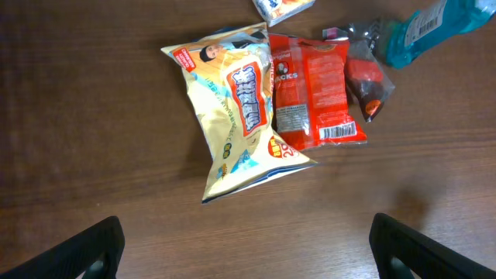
Question: What translation, in cm, carries the fingertip point onto the packet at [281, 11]? Express it along the camera axes: x right, y down, z forward.
Answer: (4.4, -20.3, 23.3)

